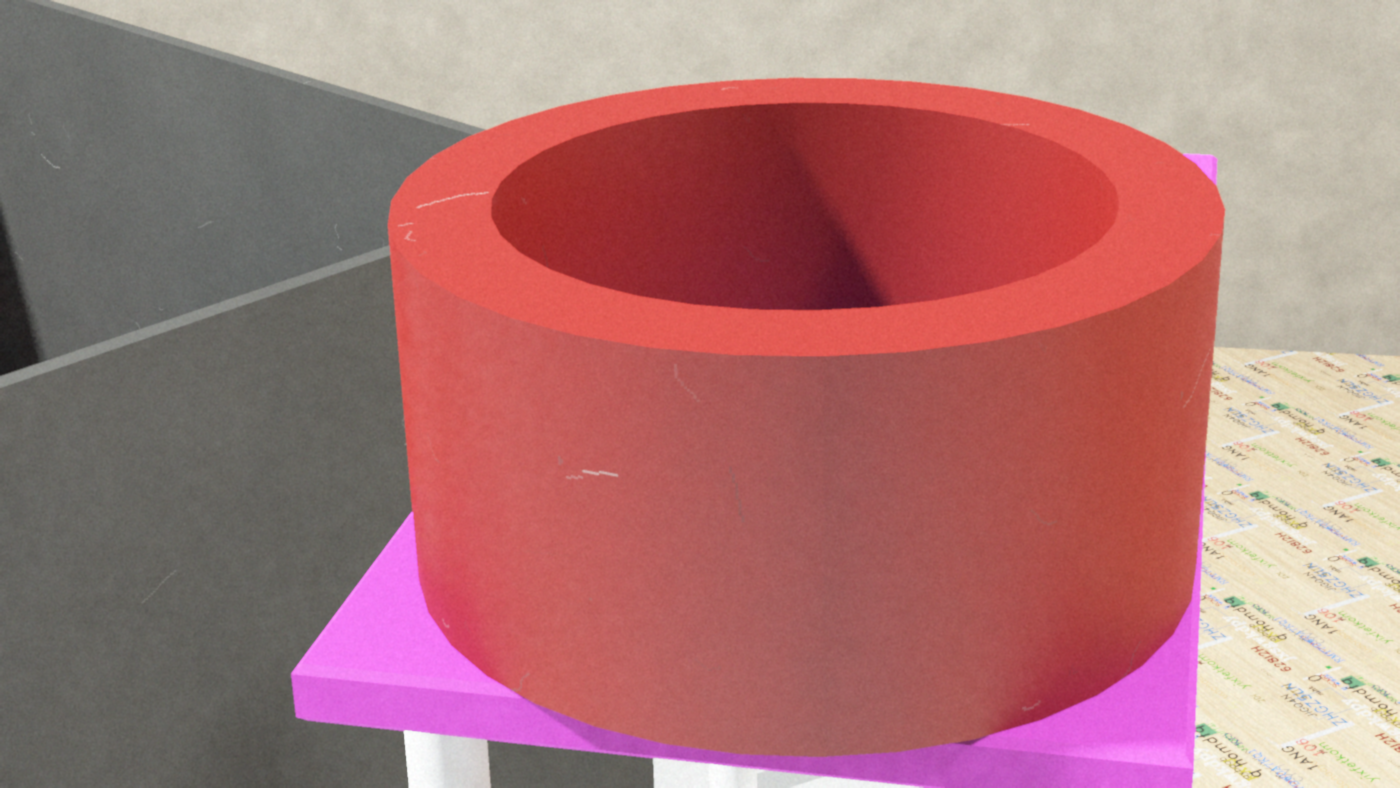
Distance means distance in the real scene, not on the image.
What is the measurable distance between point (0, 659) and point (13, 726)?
0.062ft

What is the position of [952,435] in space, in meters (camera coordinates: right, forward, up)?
(0.026, 0.227, -0.004)

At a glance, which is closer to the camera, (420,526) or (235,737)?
(420,526)

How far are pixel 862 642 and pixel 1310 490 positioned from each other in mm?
2499

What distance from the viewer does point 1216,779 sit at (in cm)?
208.5

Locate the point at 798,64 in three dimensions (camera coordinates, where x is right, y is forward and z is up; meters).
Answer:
(0.134, 2.972, 0.447)

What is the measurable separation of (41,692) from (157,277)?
0.324 meters

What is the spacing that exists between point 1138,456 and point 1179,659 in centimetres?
3.0

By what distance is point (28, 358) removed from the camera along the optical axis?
36.57 inches

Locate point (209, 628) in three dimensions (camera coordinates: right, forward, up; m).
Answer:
(-0.126, 0.563, -0.060)

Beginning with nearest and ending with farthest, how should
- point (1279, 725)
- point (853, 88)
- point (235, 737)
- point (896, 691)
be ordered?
point (896, 691) < point (853, 88) < point (235, 737) < point (1279, 725)

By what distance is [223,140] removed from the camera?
76.7cm

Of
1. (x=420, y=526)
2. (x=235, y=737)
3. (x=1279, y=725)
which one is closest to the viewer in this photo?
(x=420, y=526)

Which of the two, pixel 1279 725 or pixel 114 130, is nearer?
pixel 114 130

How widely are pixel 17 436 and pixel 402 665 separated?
276 millimetres

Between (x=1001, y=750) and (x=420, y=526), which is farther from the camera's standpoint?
(x=420, y=526)

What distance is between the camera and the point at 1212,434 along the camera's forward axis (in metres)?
2.776

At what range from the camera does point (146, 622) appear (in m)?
0.548

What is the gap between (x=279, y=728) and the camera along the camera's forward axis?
1.936ft

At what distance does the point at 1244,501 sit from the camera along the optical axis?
102.60 inches

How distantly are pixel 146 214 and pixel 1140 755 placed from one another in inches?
25.32

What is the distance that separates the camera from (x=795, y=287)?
12.31 inches

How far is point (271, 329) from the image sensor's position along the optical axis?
1.809ft
